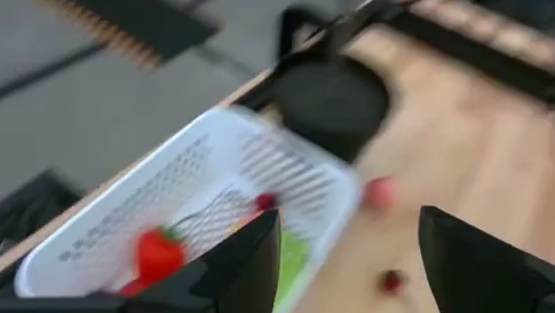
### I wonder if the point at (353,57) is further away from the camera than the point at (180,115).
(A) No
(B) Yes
(A)

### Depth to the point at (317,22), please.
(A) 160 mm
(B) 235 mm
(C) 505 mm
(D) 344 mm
(C)

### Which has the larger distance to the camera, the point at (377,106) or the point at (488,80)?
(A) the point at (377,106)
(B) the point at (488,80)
(B)

